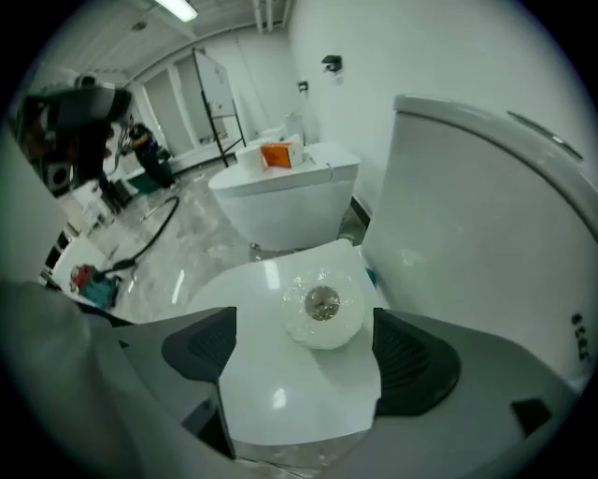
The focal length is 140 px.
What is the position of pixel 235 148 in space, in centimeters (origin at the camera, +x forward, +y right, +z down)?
(259.7, -137.8, -197.6)

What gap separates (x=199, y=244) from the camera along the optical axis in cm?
98.4

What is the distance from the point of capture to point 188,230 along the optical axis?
1126mm

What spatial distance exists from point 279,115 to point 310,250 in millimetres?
3324

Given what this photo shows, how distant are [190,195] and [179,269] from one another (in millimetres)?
1351

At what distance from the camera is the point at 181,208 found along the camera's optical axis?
145.5 centimetres

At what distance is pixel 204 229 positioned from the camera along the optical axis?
3.608 ft

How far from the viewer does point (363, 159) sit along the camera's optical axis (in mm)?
797

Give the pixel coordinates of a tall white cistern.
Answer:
(487,205)

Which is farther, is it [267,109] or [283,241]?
[267,109]

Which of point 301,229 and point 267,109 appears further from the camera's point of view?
point 267,109

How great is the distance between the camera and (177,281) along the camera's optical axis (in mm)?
775

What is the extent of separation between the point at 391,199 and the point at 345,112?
1070mm

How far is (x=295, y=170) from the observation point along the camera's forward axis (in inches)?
20.04

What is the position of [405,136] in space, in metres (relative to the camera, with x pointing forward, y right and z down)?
(0.133, 0.138, -0.134)

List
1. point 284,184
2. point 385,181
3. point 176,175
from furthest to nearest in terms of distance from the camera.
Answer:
point 176,175
point 284,184
point 385,181

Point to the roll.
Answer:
(322, 307)

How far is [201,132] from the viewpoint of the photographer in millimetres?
2318

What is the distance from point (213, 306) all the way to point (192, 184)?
8.406 feet
